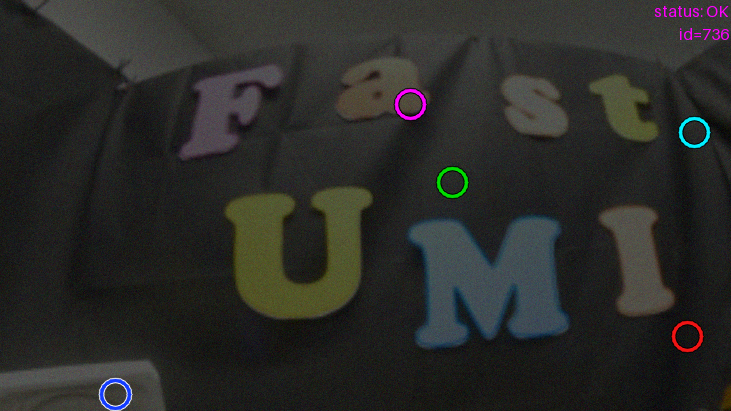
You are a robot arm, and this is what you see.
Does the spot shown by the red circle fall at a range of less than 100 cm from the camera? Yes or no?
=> yes
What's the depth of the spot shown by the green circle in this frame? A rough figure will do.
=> 92 cm
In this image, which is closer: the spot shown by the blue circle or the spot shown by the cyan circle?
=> the spot shown by the blue circle
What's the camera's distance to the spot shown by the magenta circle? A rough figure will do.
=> 101 cm
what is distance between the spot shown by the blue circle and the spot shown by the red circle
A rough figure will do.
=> 110 cm
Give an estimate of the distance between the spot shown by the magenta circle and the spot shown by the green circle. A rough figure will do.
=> 28 cm
